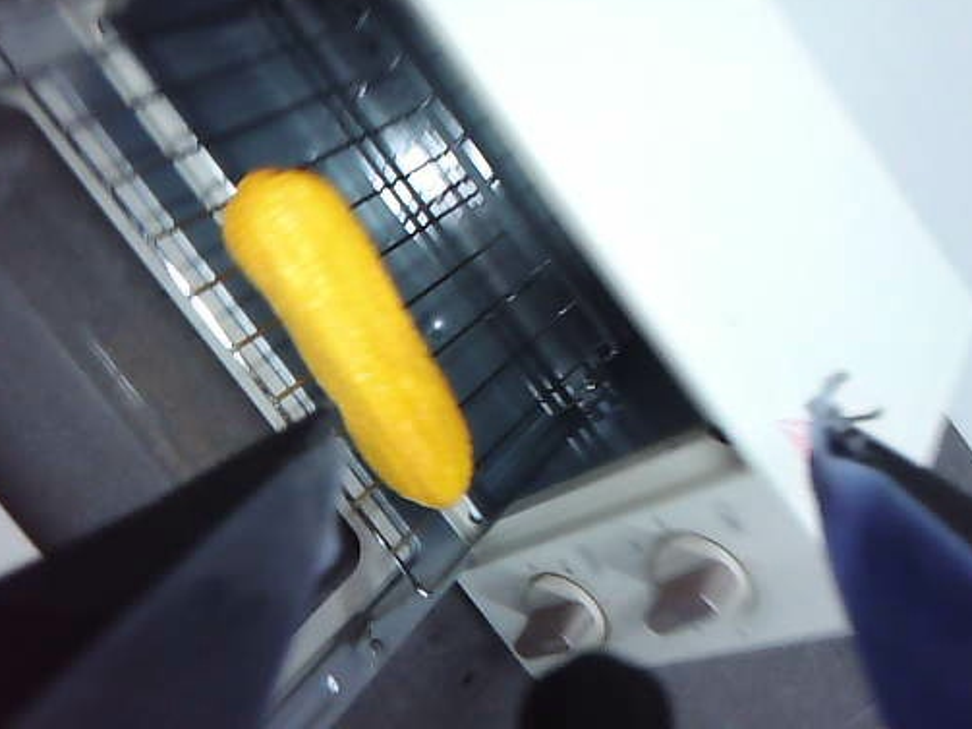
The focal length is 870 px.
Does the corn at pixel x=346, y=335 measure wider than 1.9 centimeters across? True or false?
true
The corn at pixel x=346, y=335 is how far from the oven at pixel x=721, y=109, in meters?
~0.16 meters
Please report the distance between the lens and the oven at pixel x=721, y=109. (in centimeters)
~33 centimeters
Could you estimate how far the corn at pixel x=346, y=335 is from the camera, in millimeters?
~299 millimeters
